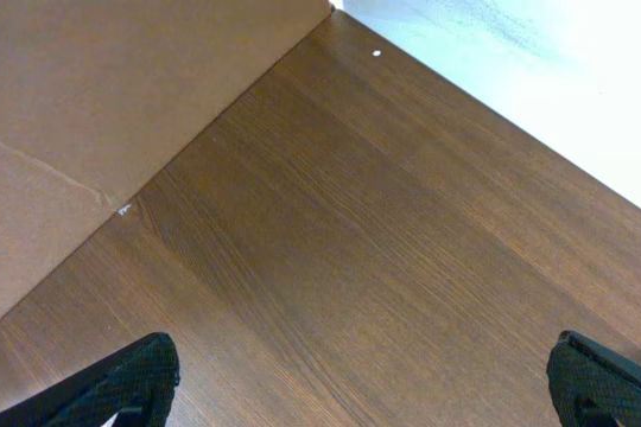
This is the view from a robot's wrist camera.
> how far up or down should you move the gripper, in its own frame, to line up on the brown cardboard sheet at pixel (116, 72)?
1.2 inches up
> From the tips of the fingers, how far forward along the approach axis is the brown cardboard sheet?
13.6 inches
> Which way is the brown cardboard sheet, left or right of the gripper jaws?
left
